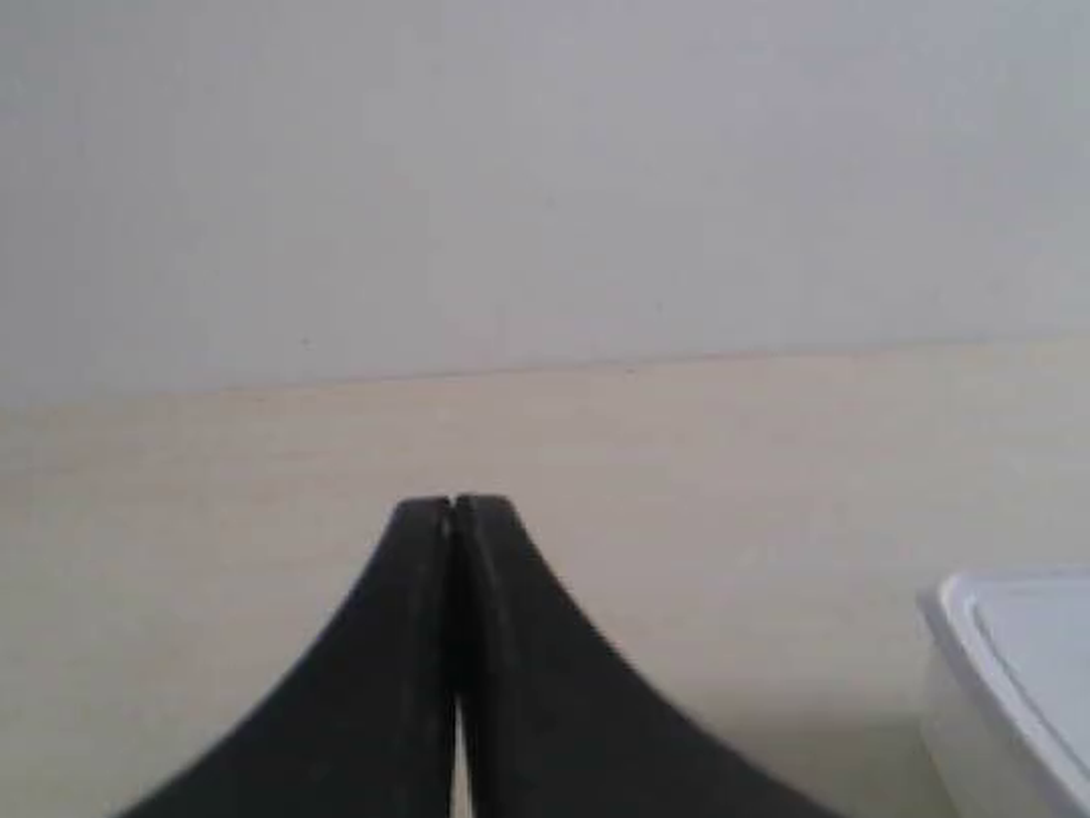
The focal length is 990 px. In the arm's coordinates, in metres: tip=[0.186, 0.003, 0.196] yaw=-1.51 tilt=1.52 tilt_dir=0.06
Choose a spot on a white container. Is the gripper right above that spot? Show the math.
White container: at (1006, 698)
Going straight down, the gripper lands: below the picture
Gap right in the picture ≈ 0.187 m
Gap up in the picture ≈ 0.155 m
Picture right, in the arm's axes = (cos(yaw), sin(yaw)) = (cos(-1.51), sin(-1.51)) = (0.061, -0.998)
Picture up, in the arm's axes = (-sin(yaw), cos(yaw)) = (0.998, 0.061)
Move = gap right × picture right + gap up × picture up = 0.187 × (0.061, -0.998) + 0.155 × (0.998, 0.061) = (0.166, -0.177) m
Target = tip + move = (0.186, 0.003) + (0.166, -0.177) = (0.352, -0.174) m
Distance to move = √(0.166² + (-0.177)²) = 0.243 m
Lined up (within 0.02 m)? 0.243 ≥ 0.02, so no
